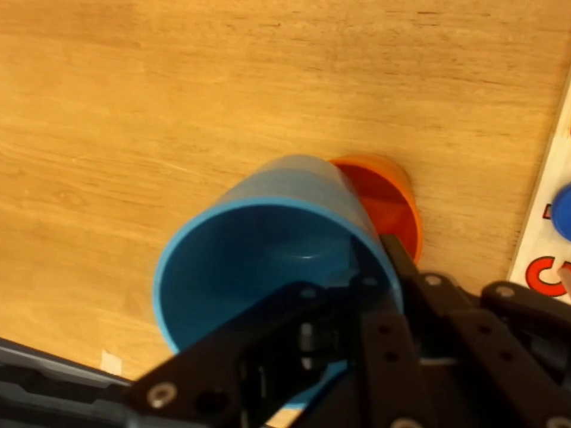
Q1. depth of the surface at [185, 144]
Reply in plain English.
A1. It's about 33.5 centimetres away.

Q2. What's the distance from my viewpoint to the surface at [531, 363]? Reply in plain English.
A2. Its depth is about 8.4 centimetres.

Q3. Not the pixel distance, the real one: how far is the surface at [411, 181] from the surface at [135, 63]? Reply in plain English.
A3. Roughly 21.9 centimetres in a straight line.

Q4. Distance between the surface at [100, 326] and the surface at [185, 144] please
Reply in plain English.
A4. Estimated: 21.4 centimetres.

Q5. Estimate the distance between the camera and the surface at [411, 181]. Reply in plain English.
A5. It's roughly 28.3 centimetres from the lens.

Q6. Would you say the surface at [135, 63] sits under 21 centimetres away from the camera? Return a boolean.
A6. False

